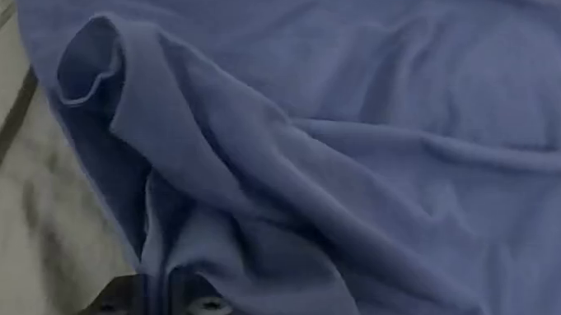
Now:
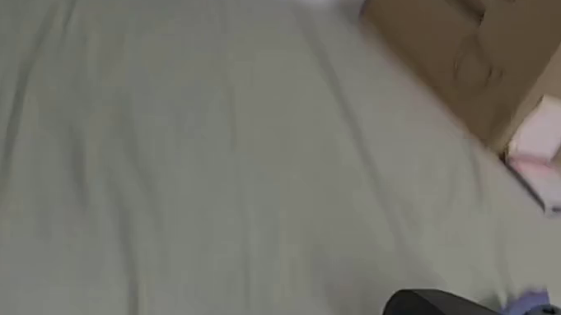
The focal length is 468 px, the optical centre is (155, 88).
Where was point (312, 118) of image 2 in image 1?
out of view
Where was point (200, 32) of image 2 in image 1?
out of view
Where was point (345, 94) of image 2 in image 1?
out of view
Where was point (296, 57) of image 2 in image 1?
out of view
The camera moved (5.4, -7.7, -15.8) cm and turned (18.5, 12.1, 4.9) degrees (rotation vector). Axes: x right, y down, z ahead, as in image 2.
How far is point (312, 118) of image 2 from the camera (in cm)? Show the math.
Same point in image 1: out of view, so can't triangulate
Depth by eye ≈ 71.1 cm
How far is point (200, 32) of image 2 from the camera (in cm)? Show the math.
Same point in image 1: out of view, so can't triangulate
Depth by eye ≈ 85.1 cm
